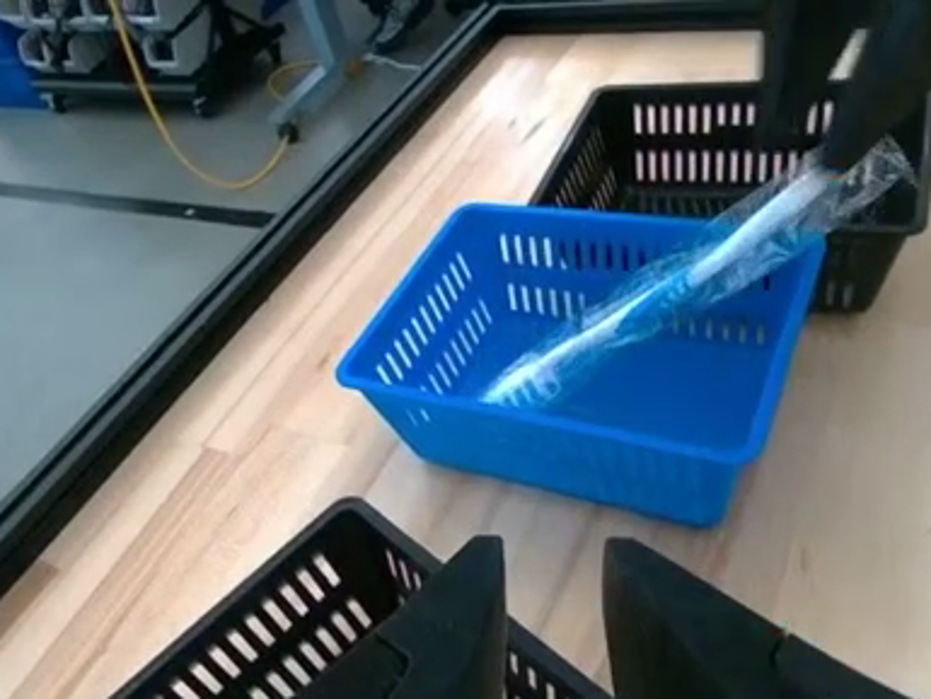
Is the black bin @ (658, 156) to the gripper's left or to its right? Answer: right
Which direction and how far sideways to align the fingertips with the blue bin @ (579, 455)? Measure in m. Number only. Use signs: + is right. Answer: +0.02
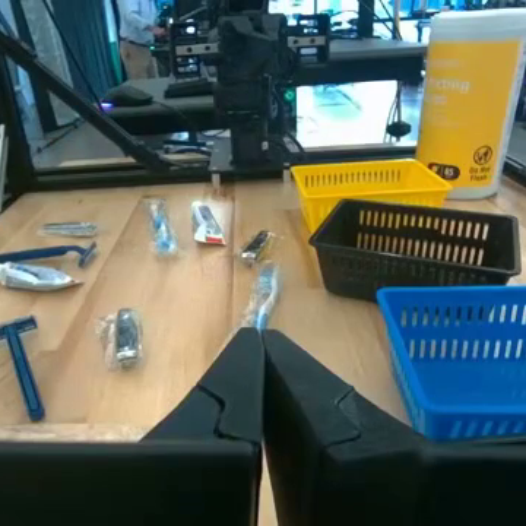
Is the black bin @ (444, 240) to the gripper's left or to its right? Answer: right
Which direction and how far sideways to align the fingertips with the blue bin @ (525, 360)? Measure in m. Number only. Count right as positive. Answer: +0.19
